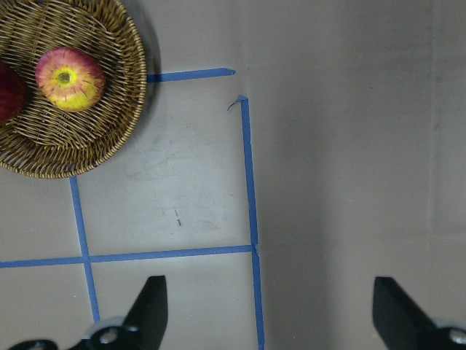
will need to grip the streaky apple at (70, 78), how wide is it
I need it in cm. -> Around 6.5 centimeters.
